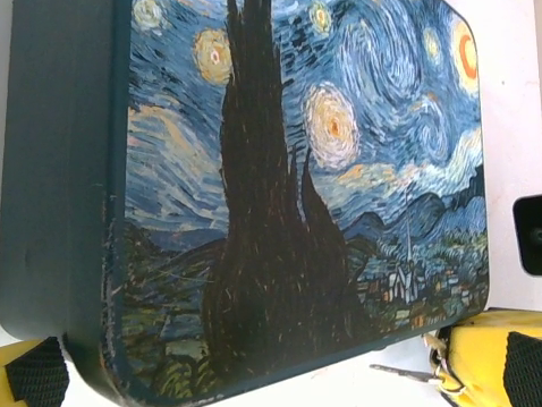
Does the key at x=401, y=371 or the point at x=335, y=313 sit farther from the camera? key at x=401, y=371
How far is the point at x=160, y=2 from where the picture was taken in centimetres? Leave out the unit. 8.2
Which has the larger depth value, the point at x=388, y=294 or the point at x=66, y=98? point at x=388, y=294
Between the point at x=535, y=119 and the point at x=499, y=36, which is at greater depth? point at x=535, y=119
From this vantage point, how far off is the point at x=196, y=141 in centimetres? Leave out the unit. 8.6
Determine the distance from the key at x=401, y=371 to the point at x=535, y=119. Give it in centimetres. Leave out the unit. 42.7
